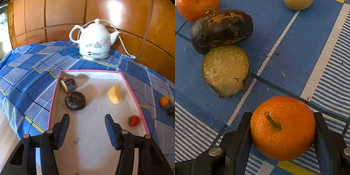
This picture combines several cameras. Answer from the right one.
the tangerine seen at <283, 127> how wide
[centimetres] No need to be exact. 4 cm, roughly.
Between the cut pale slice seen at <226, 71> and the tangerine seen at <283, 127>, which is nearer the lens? Closer: the tangerine
